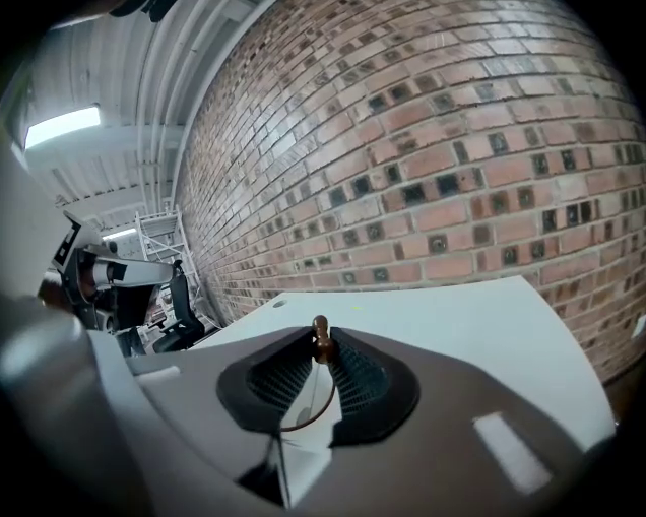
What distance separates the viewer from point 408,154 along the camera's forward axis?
27.2cm

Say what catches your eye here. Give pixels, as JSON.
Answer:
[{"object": "thin spoon", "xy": [320, 342]}]

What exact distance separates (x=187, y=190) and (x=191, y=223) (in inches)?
14.76

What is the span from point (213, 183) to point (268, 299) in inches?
32.09

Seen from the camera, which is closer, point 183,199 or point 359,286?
point 359,286

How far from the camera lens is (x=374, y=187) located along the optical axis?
1.116 ft

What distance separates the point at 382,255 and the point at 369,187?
175 mm

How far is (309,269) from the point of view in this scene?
0.549 metres

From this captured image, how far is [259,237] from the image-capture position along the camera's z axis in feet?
2.179

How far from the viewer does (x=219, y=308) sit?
62.61 inches

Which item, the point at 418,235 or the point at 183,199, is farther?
the point at 183,199

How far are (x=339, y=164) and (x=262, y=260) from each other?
544mm

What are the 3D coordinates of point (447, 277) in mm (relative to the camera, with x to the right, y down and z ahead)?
(294, 47, 305)

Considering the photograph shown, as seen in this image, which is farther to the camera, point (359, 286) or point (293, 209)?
point (293, 209)

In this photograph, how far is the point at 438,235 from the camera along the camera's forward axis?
0.961 ft

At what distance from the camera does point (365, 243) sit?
1.315 ft

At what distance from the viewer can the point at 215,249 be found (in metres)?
1.068

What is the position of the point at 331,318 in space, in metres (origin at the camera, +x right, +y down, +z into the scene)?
(0.022, 0.153, 0.376)
